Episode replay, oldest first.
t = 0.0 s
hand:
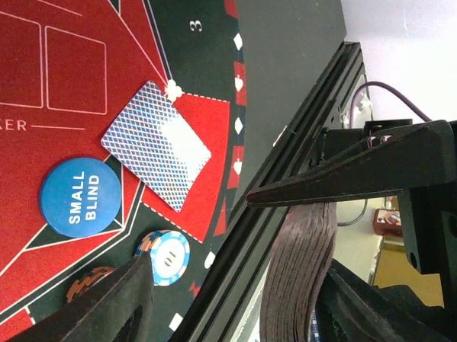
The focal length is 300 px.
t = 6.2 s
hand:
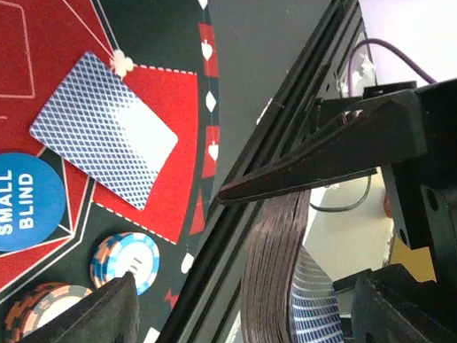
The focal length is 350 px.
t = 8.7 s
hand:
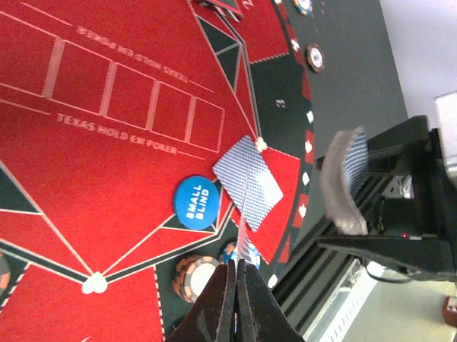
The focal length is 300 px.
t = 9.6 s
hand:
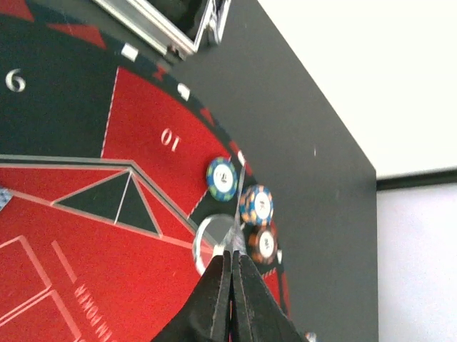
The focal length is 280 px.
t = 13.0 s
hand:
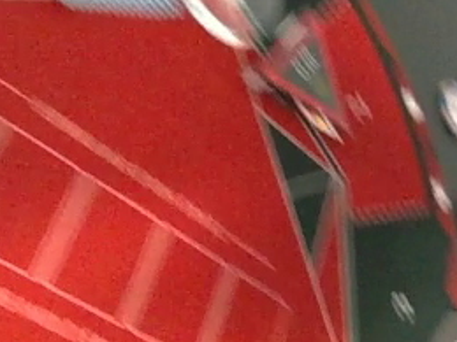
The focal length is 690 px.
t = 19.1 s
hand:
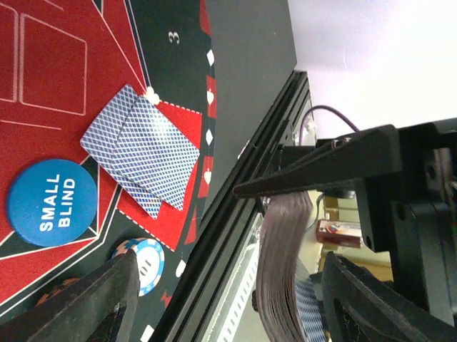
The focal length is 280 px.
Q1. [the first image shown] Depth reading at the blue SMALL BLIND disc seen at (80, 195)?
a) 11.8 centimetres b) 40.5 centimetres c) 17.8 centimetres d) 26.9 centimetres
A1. c)

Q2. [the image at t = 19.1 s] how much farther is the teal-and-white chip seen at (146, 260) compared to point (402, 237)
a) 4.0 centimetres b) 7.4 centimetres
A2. b)

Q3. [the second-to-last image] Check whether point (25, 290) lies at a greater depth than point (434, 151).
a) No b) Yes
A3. a)

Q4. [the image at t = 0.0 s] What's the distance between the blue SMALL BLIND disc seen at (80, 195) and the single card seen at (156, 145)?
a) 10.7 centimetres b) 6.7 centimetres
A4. b)

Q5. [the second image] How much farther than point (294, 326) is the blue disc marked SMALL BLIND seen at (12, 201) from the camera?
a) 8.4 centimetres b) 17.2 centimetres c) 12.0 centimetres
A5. a)

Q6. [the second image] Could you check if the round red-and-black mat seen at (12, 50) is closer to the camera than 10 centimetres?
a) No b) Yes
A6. a)

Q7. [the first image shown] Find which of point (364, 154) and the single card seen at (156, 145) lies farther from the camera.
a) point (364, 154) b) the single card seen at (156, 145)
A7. b)

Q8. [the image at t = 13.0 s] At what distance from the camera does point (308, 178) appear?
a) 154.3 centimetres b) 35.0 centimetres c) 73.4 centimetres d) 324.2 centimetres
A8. b)

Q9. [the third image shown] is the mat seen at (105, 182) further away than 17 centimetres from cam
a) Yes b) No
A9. a)

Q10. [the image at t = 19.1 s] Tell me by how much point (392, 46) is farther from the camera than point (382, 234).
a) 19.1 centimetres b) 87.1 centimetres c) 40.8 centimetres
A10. c)

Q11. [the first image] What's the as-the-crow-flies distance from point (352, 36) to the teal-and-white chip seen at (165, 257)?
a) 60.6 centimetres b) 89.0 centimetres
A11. a)

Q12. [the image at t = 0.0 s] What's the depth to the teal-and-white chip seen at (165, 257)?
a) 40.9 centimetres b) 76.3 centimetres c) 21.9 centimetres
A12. c)

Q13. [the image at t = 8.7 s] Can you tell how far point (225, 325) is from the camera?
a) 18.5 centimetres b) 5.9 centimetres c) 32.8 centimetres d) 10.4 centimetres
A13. b)

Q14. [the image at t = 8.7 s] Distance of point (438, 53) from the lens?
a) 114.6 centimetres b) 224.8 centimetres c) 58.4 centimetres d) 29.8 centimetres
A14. c)

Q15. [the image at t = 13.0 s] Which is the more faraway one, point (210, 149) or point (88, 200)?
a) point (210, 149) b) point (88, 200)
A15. a)

